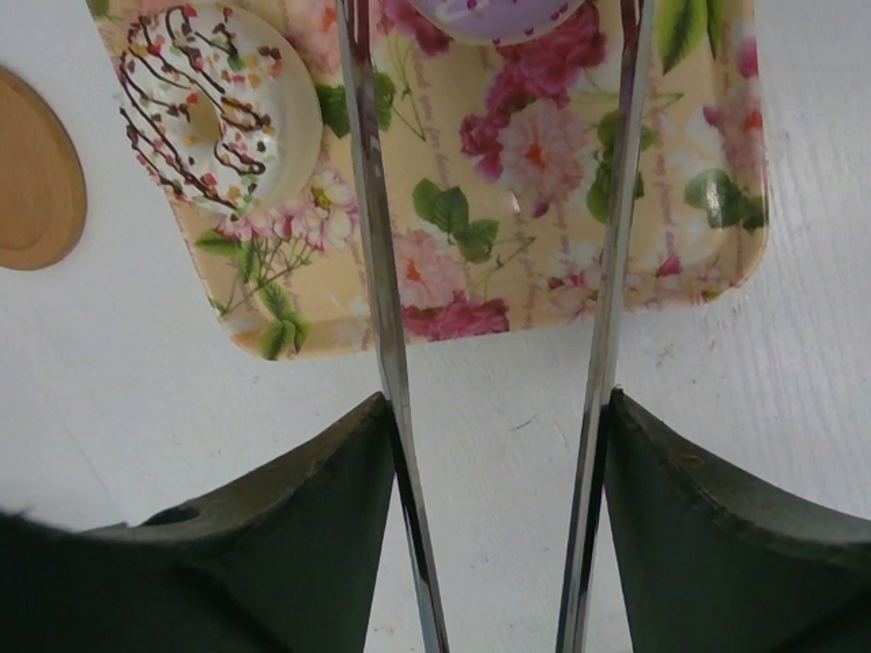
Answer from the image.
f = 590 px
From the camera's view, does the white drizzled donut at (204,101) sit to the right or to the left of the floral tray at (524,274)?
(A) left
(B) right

A

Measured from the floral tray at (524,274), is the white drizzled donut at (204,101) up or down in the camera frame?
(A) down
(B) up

B

